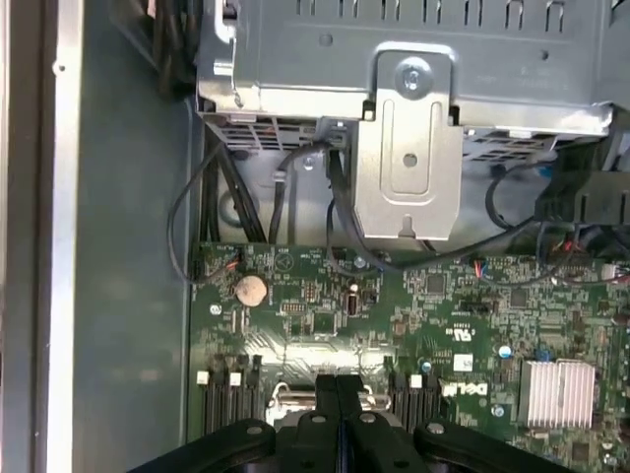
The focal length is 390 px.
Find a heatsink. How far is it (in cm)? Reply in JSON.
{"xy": [556, 389], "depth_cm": 26.1}
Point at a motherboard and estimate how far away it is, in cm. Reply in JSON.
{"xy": [524, 365], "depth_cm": 26.6}
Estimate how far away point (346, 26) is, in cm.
17.4
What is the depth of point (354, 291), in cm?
25.2
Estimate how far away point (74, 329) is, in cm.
11.7
